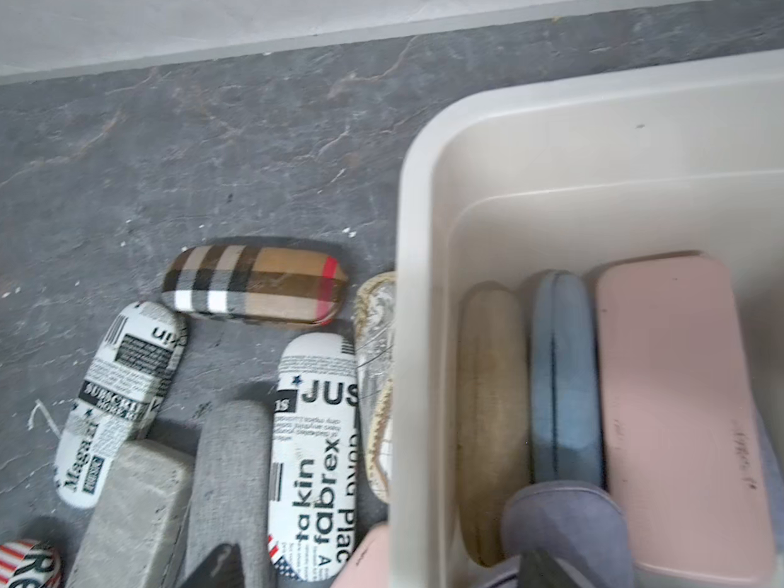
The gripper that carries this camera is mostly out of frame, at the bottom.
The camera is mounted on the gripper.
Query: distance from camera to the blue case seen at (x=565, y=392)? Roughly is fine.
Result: 24 cm
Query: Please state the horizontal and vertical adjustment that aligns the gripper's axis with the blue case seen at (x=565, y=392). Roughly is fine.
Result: Right: 10 cm, down: 5 cm
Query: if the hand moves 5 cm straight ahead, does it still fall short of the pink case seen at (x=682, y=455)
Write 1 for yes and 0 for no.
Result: 1
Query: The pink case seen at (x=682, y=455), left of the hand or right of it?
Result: Right
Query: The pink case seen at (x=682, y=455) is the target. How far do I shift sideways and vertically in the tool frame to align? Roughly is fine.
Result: Right: 16 cm, down: 7 cm
